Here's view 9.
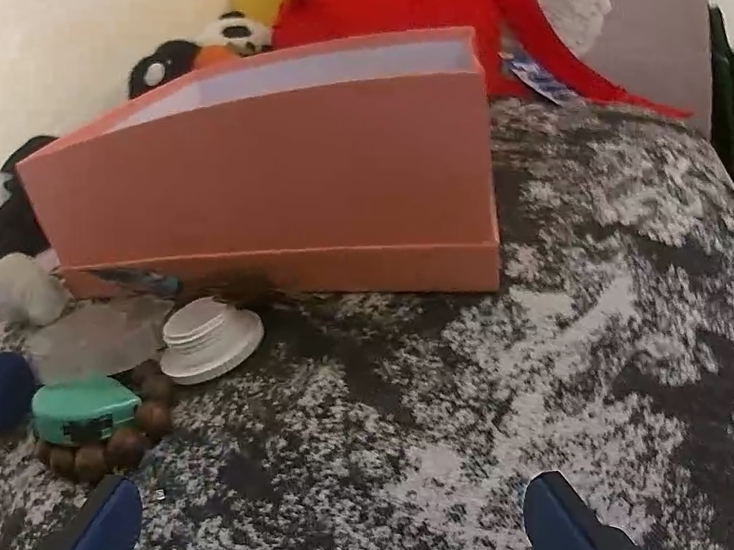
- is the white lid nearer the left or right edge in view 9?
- Left
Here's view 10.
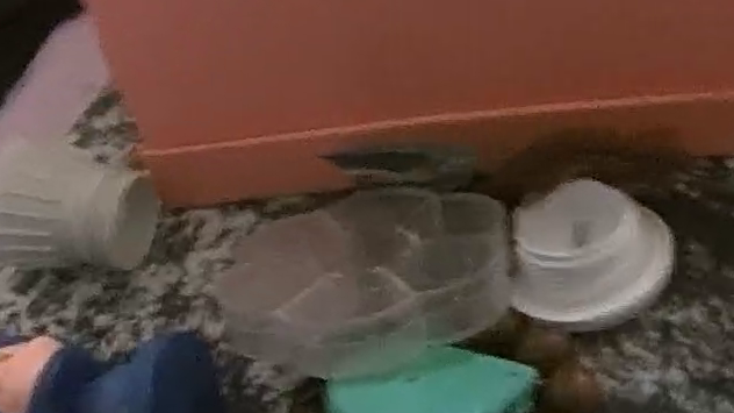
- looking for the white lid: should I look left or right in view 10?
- Right
